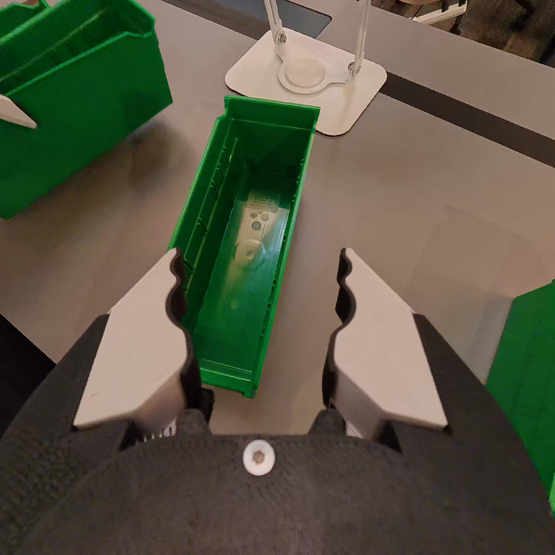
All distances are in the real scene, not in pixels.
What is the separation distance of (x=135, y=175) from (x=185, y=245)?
0.679ft

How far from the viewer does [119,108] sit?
31.2 centimetres

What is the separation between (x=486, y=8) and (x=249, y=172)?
2.113 metres

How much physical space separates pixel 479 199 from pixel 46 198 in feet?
1.952

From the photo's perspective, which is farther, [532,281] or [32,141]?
[532,281]

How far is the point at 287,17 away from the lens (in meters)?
0.479

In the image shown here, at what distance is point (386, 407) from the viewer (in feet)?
0.210

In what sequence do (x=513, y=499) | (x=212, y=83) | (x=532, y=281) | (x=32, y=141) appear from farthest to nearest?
(x=212, y=83) > (x=532, y=281) > (x=32, y=141) > (x=513, y=499)

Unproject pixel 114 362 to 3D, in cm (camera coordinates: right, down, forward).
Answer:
(-4.4, 2.2, 6.9)

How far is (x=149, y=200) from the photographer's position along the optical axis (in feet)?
1.184

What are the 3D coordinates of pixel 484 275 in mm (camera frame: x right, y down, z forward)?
(245, -4, 335)

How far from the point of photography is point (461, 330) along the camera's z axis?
315 millimetres

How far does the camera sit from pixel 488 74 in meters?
0.436

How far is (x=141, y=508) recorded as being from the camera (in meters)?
0.043

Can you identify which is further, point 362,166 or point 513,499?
point 362,166

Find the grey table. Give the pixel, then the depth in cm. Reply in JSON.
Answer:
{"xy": [409, 212], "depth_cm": 36.0}

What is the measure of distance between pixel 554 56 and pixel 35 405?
2283 mm

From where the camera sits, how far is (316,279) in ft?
1.086
